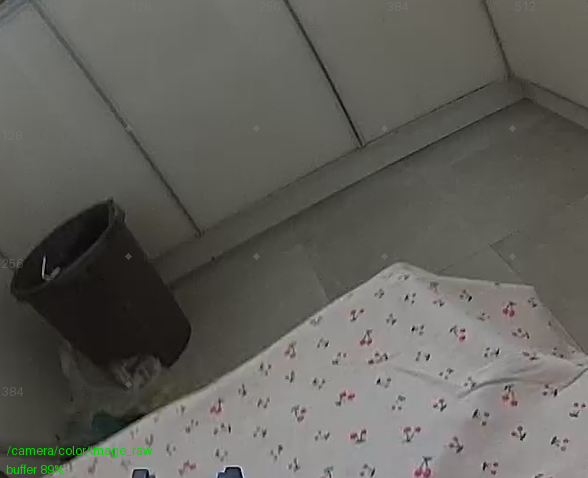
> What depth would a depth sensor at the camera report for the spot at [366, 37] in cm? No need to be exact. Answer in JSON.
{"value_cm": 111}
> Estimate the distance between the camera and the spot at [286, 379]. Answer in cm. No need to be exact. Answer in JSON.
{"value_cm": 50}
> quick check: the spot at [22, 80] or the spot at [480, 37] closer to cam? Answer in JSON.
{"value": "spot at [22, 80]"}
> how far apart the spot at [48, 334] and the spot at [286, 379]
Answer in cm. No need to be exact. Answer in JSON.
{"value_cm": 84}
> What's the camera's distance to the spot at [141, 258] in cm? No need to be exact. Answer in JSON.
{"value_cm": 102}
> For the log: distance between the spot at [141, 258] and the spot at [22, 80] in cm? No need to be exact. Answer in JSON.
{"value_cm": 43}
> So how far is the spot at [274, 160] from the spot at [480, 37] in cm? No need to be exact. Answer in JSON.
{"value_cm": 55}
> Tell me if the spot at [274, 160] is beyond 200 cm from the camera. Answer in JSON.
{"value": false}
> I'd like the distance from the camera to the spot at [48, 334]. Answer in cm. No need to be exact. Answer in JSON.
{"value_cm": 115}
